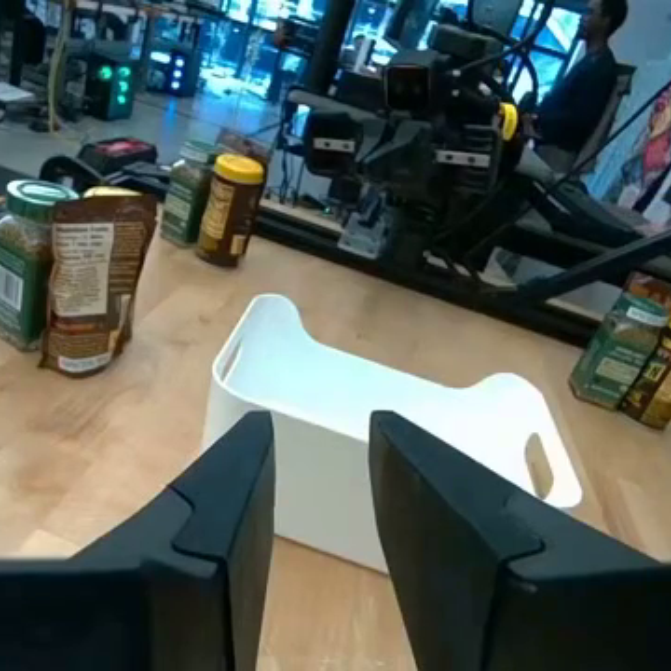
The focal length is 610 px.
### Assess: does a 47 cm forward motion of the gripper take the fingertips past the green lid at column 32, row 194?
Yes.

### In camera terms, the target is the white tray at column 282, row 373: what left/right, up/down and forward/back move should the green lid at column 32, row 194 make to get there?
Right 15.5 cm, down 11.2 cm and forward 3.3 cm.

